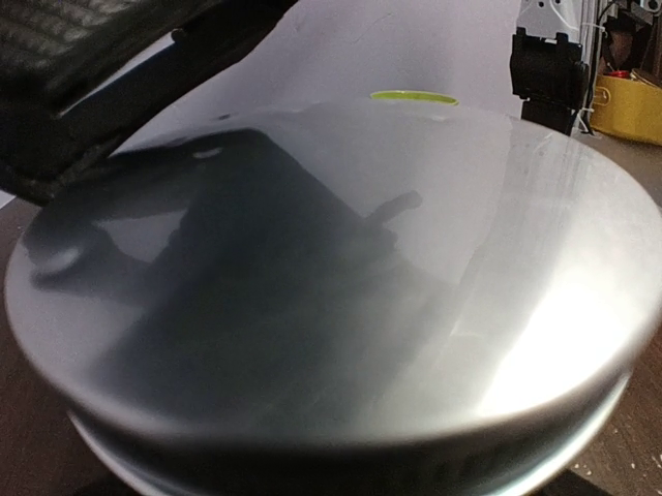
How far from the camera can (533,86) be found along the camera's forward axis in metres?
0.313

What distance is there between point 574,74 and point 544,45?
4.4cm

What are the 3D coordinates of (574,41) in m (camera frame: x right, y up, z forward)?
(0.241, 0.223, 0.253)

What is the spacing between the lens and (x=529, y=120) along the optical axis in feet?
1.142

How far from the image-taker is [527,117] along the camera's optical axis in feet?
1.144

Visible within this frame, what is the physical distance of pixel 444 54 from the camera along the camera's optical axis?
0.489 metres

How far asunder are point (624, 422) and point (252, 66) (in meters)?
0.579

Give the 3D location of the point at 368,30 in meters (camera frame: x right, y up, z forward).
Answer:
(0.045, 0.354, 0.461)

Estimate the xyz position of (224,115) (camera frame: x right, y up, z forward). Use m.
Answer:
(-0.183, 0.229, 0.504)

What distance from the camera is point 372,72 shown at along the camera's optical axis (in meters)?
0.496

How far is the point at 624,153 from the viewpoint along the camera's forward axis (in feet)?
1.432

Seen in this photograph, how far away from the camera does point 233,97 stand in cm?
49.1

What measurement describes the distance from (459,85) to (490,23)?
13.2 centimetres

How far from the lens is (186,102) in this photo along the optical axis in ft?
1.581

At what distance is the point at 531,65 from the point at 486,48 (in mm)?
245

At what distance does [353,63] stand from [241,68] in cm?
17.4

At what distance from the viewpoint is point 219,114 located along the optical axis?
50.1 cm
